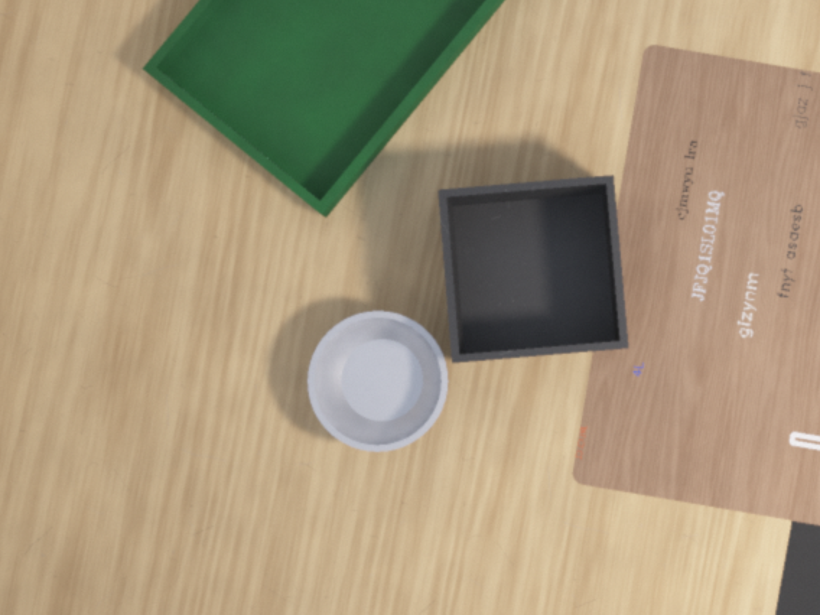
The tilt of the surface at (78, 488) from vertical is 90°.
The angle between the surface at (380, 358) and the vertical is 90°.
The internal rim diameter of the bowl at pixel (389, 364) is 4 inches.
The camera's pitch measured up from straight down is 5°.
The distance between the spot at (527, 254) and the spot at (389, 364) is 5 inches.
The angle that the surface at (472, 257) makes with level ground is 0°.
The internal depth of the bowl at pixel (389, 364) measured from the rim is 1 inch.
